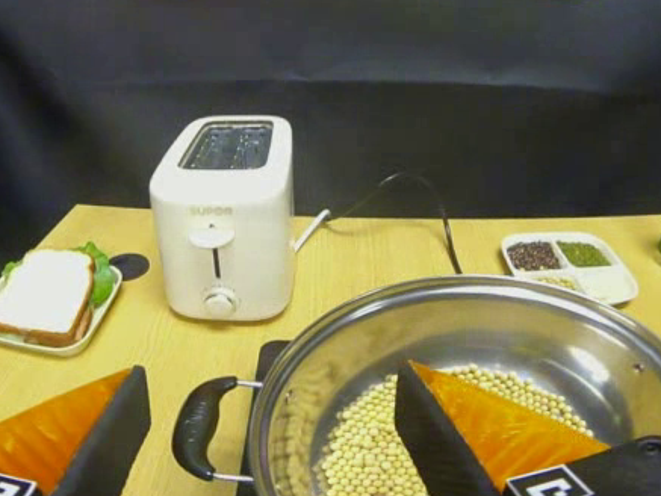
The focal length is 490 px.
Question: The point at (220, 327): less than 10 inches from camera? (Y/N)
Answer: N

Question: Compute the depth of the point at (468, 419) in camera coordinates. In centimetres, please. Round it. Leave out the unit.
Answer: 12

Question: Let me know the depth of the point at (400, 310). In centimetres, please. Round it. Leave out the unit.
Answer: 32

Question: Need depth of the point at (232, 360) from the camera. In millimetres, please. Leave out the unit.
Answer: 408

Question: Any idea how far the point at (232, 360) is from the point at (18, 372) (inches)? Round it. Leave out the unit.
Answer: 8

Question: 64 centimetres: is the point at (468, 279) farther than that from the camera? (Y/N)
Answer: N

